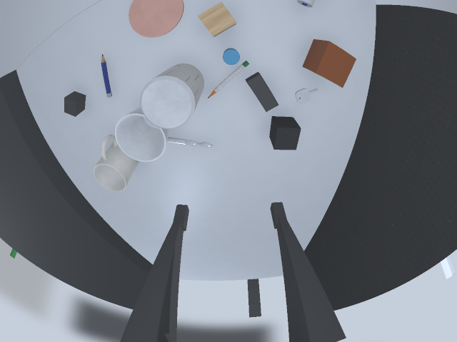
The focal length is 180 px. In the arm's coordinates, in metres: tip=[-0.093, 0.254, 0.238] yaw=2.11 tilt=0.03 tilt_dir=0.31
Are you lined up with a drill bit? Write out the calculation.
Drill bit: pixel (188, 142)
Spot straight below the gripper: (227, 98)
Error right in the image ≈ -0.082 m
Error up in the image ≈ -0.087 m
Image right, in the arm's axes = (cos(yaw), sin(yaw)) = (cos(2.11), sin(2.11)) = (-0.513, 0.858)
Image up, in the arm's axes = (-sin(yaw), cos(yaw)) = (-0.858, -0.513)
Move = error right × image right + error up × image up = -0.082 × (-0.513, 0.858) + (-0.087) × (-0.858, -0.513) = (0.117, -0.026) m
Target = tip + move = (-0.093, 0.254) + (0.117, -0.026) = (0.024, 0.228) m
Length of the move = √(0.117² + (-0.026)²) = 0.120 m
Lined up (within 0.02 m)? 0.120 ≥ 0.02, so no
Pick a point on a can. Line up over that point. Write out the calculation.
Can: pixel (172, 96)
Spot straight below the gripper: (227, 98)
Error right in the image ≈ -0.065 m
Error up in the image ≈ 0.045 m
Image right, in the arm's axes = (cos(yaw), sin(yaw)) = (cos(2.11), sin(2.11)) = (-0.513, 0.858)
Image up, in the arm's axes = (-sin(yaw), cos(yaw)) = (-0.858, -0.513)
Move = error right × image right + error up × image up = -0.065 × (-0.513, 0.858) + 0.045 × (-0.858, -0.513) = (-0.005, -0.079) m
Target = tip + move = (-0.093, 0.254) + (-0.005, -0.079) = (-0.098, 0.175) m
Length of the move = √((-0.005)² + (-0.079)²) = 0.079 m
Lined up already (within 0.02 m)? 0.079 ≥ 0.02, so no
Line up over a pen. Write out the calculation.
Pen: pixel (229, 78)
Spot straight below the gripper: (227, 98)
Error right in the image ≈ 0.004 m
Error up in the image ≈ 0.041 m
Image right, in the arm's axes = (cos(yaw), sin(yaw)) = (cos(2.11), sin(2.11)) = (-0.513, 0.858)
Image up, in the arm's axes = (-sin(yaw), cos(yaw)) = (-0.858, -0.513)
Move = error right × image right + error up × image up = 0.004 × (-0.513, 0.858) + 0.041 × (-0.858, -0.513) = (-0.037, -0.018) m
Target = tip + move = (-0.093, 0.254) + (-0.037, -0.018) = (-0.130, 0.236) m
Length of the move = √((-0.037)² + (-0.018)²) = 0.041 m
Lined up already (within 0.02 m)? 0.041 ≥ 0.02, so no
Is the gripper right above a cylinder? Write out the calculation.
Cylinder: pixel (230, 56)
Spot straight below the gripper: (227, 98)
Error right in the image ≈ 0.007 m
Error up in the image ≈ 0.081 m
Image right, in the arm's axes = (cos(yaw), sin(yaw)) = (cos(2.11), sin(2.11)) = (-0.513, 0.858)
Image up, in the arm's axes = (-sin(yaw), cos(yaw)) = (-0.858, -0.513)
Move = error right × image right + error up × image up = 0.007 × (-0.513, 0.858) + 0.081 × (-0.858, -0.513) = (-0.073, -0.036) m
Target = tip + move = (-0.093, 0.254) + (-0.073, -0.036) = (-0.166, 0.218) m
Length of the move = √((-0.073)² + (-0.036)²) = 0.081 m
Lined up (within 0.02 m)? 0.081 ≥ 0.02, so no
